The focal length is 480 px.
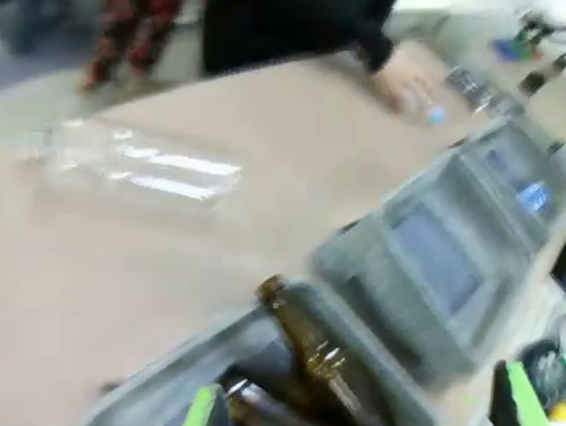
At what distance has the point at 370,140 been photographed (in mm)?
793

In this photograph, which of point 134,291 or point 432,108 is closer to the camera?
point 134,291

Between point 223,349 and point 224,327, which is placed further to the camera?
point 223,349

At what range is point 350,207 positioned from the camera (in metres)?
0.67

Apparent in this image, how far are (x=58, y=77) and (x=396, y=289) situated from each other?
6.202 feet

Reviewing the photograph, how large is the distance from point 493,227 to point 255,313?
1.453ft

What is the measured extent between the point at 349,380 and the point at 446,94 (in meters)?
0.81

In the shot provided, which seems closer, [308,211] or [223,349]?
[223,349]

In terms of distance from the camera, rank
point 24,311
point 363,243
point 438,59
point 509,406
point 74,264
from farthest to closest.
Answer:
point 438,59, point 363,243, point 74,264, point 24,311, point 509,406

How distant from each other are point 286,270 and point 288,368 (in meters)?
0.13

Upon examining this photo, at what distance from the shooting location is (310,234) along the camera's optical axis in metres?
0.61

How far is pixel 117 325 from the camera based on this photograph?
0.44m

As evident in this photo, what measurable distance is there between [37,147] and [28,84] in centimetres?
157.2

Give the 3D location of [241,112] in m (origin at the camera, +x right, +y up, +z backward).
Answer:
(-0.062, 0.149, -0.701)

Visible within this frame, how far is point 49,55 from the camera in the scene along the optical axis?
6.355 ft

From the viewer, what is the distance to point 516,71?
1984 millimetres

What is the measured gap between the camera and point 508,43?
2.21 meters

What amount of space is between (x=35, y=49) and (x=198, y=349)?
2043 millimetres

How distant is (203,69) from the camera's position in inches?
39.03

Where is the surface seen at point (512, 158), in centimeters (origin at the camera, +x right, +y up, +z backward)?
(49.8, 12.8, -97.0)

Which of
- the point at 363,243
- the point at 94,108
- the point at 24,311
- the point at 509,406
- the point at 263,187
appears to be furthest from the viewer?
the point at 94,108

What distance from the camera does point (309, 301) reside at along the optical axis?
47.4cm

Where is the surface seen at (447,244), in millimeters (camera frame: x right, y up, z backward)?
(253, -47, -713)
